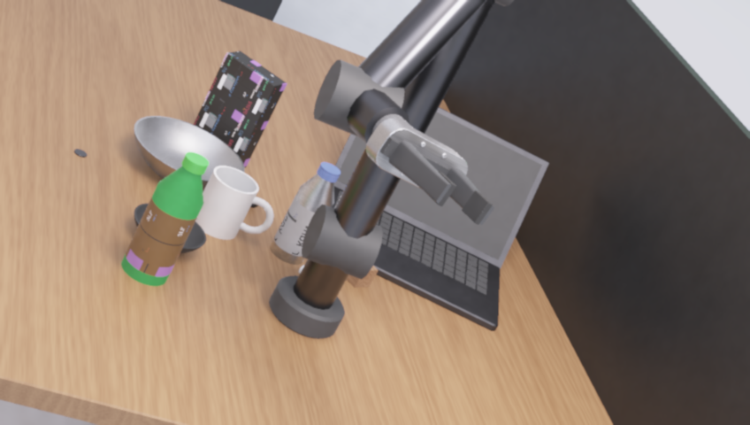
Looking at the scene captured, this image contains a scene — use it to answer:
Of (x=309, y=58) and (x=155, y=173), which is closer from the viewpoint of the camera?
(x=155, y=173)

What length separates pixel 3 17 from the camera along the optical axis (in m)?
2.24

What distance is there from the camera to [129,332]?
1.65 m

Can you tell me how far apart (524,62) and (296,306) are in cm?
97.5

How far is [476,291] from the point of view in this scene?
2.15 metres

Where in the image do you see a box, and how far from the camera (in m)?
(240, 104), 2.116 m

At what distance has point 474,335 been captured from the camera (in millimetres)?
2052

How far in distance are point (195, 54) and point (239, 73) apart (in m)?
0.40

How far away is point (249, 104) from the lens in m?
2.11

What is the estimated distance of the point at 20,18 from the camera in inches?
89.23

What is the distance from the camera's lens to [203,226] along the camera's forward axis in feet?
6.35

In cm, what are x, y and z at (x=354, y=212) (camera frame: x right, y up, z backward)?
(-2.6, 0.1, -176.9)

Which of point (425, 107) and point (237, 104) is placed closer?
point (425, 107)

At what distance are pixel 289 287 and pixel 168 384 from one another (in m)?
0.29

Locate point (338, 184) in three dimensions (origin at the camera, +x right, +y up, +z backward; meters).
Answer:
(-0.058, 0.044, -2.245)

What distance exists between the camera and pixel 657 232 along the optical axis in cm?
206.0

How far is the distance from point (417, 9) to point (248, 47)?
1.04 meters
